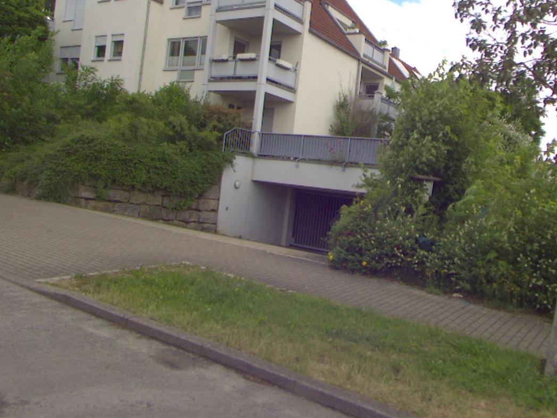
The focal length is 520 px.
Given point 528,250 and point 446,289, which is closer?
point 528,250

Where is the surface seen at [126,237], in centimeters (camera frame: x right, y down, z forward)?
(-281, 52, 1030)

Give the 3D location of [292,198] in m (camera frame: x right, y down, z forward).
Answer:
(0.61, -0.41, 21.31)

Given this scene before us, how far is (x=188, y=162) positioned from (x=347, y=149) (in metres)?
5.18

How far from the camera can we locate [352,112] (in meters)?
24.2

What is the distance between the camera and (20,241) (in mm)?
9118

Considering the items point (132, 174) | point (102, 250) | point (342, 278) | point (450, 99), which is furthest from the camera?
point (132, 174)

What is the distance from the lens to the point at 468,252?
25.1ft

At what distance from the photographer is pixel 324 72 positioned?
884 inches

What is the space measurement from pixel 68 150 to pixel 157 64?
1010cm

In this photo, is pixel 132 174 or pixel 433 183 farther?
pixel 132 174

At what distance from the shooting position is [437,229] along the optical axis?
9.51m

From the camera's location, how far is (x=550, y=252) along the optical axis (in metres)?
6.65

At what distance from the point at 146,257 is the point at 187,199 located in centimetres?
886

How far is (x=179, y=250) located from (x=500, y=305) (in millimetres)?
5407

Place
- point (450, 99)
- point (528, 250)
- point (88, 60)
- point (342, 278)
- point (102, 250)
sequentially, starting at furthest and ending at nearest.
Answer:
point (88, 60)
point (450, 99)
point (102, 250)
point (342, 278)
point (528, 250)

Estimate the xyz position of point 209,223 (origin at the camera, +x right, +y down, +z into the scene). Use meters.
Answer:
(-2.27, 0.44, 18.04)

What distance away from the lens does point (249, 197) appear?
19553mm

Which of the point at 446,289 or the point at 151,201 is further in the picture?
the point at 151,201

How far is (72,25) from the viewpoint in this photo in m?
28.8

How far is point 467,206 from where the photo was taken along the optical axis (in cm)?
822

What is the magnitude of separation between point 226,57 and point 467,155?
508 inches

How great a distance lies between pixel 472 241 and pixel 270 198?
1307 cm
